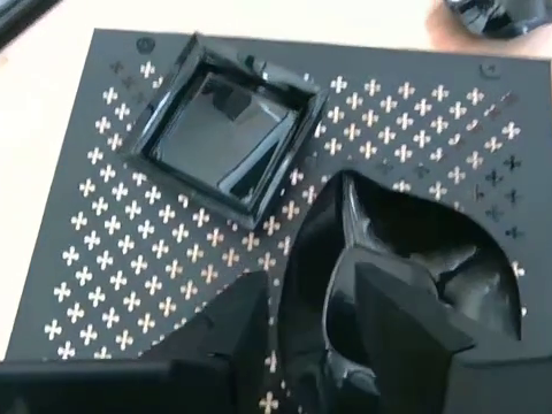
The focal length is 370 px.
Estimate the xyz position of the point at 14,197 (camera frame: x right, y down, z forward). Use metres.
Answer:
(-0.239, -0.009, 0.335)

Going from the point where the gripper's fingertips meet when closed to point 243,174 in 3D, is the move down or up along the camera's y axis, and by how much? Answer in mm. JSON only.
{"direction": "up", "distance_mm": 33}

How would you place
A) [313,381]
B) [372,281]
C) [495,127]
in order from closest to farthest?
[372,281] < [313,381] < [495,127]

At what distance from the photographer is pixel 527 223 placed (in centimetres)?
16.2

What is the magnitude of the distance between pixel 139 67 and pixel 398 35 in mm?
274

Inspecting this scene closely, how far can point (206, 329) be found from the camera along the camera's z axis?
0.07 m

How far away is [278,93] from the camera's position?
0.514 feet

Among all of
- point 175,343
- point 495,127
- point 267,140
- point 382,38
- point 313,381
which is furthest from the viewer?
point 382,38

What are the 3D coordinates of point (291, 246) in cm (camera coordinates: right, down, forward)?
(0.7, 1.7, 16.3)

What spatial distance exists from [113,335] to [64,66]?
32.1 cm

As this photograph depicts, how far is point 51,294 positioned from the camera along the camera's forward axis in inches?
6.34

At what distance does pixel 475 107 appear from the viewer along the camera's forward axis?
176 millimetres

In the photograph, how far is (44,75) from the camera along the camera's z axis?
366 mm

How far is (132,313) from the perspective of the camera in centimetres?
15.8

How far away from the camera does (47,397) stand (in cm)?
3.6

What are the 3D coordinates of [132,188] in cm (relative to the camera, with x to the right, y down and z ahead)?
(-6.6, -0.9, 17.2)

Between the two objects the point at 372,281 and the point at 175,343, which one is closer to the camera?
the point at 175,343

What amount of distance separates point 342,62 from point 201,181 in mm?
94

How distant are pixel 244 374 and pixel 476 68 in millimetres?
181

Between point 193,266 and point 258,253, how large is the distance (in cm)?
2.9

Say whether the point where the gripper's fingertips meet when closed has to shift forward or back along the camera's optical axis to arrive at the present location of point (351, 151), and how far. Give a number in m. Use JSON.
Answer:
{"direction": "forward", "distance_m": 0.063}

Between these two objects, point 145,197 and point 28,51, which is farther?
point 28,51

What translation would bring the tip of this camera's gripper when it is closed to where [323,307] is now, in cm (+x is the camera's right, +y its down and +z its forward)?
(0.8, 1.6, 2.5)

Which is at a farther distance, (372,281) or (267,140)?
(267,140)

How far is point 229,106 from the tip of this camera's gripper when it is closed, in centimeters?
8.3

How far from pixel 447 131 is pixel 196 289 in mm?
135

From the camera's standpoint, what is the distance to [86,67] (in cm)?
18.9
